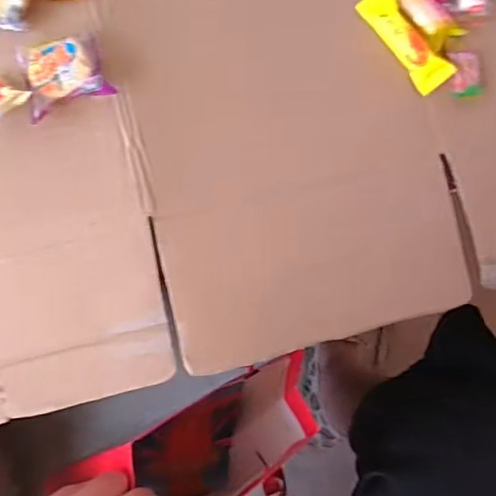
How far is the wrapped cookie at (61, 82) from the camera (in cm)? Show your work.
Opposite edges: (32, 119), (116, 89)
Real span ≈ 5.9 cm
Span in the image = sqrt((116 - 32)^2 + (119 - 89)^2) = 89 px
Focal length ≈ 530 px
Depth = focal length * real span / span in the image = 530 * 5.9 / 89 = 35.1 cm
